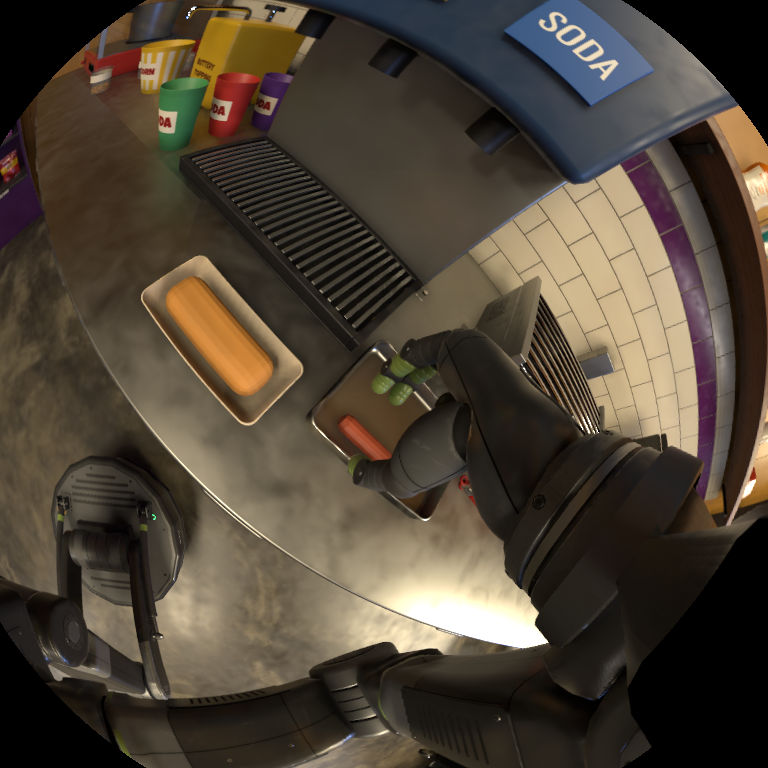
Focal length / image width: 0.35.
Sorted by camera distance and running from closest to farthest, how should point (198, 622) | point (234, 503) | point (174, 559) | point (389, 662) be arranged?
1. point (389, 662)
2. point (234, 503)
3. point (174, 559)
4. point (198, 622)

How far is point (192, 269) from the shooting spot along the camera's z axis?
0.239 meters

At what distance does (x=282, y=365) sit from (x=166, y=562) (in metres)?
0.838

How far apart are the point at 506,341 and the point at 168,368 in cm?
42.3

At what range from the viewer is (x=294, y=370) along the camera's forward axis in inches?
11.06

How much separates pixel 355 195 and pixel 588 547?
0.480 m

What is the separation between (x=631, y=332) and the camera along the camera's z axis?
0.478 metres

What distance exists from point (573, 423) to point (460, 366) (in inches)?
2.09

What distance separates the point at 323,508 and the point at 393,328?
267mm

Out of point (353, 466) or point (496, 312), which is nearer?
point (353, 466)

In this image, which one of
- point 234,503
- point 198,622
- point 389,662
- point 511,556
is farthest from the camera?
point 198,622

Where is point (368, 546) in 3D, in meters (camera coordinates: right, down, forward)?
(-0.019, 0.197, 0.289)

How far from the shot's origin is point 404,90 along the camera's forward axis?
0.674 ft

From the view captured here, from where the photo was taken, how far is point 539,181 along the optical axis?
0.224 m

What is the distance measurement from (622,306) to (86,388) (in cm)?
181.9

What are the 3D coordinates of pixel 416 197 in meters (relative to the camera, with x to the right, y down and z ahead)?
(0.047, -0.267, 0.325)

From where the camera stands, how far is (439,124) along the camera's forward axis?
22.9cm

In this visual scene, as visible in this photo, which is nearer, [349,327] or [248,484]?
[248,484]

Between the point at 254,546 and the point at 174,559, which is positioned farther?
the point at 254,546

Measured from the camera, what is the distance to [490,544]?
401 millimetres

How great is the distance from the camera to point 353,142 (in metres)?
0.296

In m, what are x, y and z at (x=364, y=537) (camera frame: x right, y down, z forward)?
(-0.023, 0.184, 0.290)

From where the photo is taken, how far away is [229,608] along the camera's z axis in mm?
728
